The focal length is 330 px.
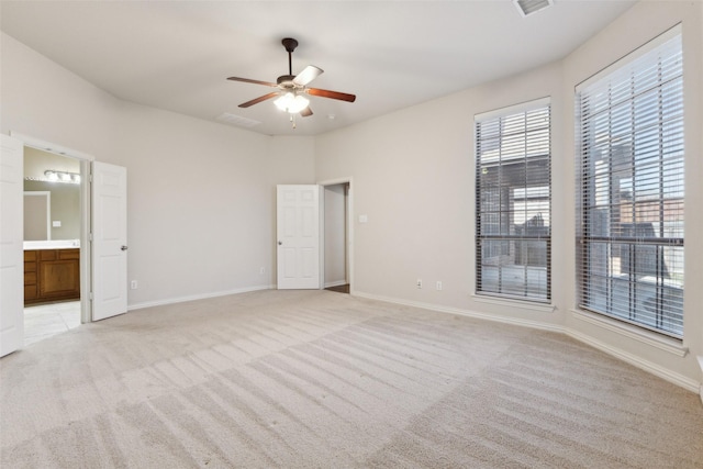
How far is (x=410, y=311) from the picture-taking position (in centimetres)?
457

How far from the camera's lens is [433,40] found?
3.16 metres

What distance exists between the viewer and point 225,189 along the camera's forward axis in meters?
5.77

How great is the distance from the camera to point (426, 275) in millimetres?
4715

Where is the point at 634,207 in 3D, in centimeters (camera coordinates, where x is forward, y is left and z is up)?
(280, -241, 23)

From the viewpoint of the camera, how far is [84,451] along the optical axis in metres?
1.66

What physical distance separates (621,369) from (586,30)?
3.00 metres

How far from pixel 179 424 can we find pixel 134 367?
1132mm

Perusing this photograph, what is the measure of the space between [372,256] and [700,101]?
4001 mm

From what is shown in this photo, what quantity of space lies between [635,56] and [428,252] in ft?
9.53

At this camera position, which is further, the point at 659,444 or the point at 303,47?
the point at 303,47

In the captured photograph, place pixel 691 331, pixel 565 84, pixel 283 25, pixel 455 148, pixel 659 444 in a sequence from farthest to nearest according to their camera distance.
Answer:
pixel 455 148
pixel 565 84
pixel 283 25
pixel 691 331
pixel 659 444

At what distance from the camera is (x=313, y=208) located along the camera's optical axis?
6.22m

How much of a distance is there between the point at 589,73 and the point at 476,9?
140 cm

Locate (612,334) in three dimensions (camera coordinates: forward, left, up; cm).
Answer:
(295, -235, -90)

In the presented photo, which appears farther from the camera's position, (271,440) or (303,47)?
(303,47)

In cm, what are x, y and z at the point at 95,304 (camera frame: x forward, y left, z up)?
(407, 319, -87)

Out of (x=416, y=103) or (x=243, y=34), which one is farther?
(x=416, y=103)

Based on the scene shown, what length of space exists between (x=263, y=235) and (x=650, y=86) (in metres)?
5.60

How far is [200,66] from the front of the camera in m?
3.66

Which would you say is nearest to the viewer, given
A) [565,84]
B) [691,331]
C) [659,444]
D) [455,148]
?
[659,444]

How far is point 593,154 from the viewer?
10.6 ft

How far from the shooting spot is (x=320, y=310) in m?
4.62
